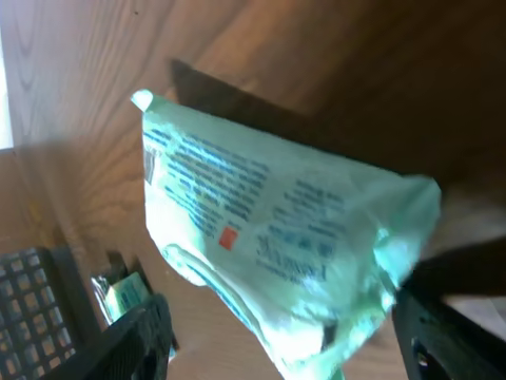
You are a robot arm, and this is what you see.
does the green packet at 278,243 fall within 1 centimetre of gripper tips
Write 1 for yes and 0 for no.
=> 0
